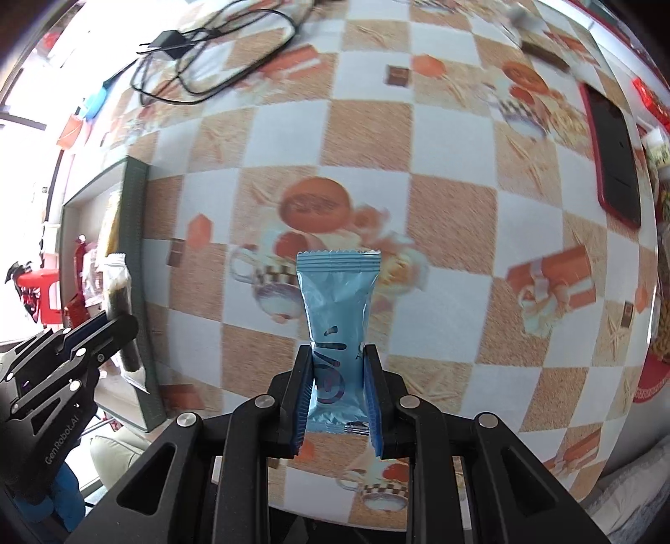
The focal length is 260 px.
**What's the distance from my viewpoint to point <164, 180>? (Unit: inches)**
Approx. 8.0 in.

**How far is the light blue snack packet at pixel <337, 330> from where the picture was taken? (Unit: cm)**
Approx. 9.9 cm.

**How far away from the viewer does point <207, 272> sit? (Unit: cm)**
Approx. 19.9 cm.

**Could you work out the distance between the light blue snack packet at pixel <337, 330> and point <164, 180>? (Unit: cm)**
Approx. 23.9 cm.

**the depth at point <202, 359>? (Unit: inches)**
Approx. 8.1 in.

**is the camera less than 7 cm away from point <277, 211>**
No.

